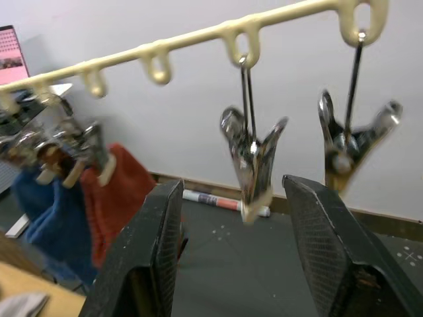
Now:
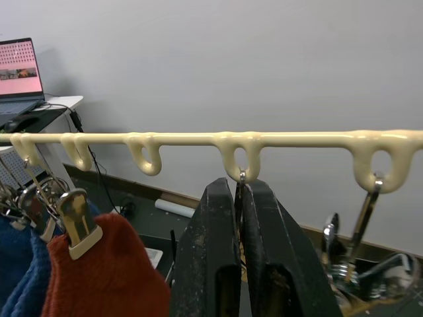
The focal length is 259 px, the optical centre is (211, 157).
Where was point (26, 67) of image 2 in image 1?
[9, 56]
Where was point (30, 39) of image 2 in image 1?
[11, 27]
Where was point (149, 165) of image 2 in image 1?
moved
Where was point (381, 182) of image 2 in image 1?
moved
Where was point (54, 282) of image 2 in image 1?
moved
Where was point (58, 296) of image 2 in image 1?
moved
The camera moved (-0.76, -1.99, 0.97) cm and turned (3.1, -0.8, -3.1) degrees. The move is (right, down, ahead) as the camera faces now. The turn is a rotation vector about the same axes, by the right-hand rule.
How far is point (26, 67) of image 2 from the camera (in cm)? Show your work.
In image 1: (9, 56)
Lens distortion: small
With the camera's turn undone = (9, 56) rotated by (-3.1, 0.8, 3.1) degrees = (24, 63)
Shift in y = 63 - 67 = -4 px, too small to triangulate
Depth: about 97.2 cm
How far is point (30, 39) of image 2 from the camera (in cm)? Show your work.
In image 1: (11, 27)
Lens distortion: small
With the camera's turn undone = (11, 27) rotated by (-3.1, 0.8, 3.1) degrees = (28, 35)
Shift in y = 35 - 39 = -4 px, too small to triangulate
Depth: about 95.3 cm
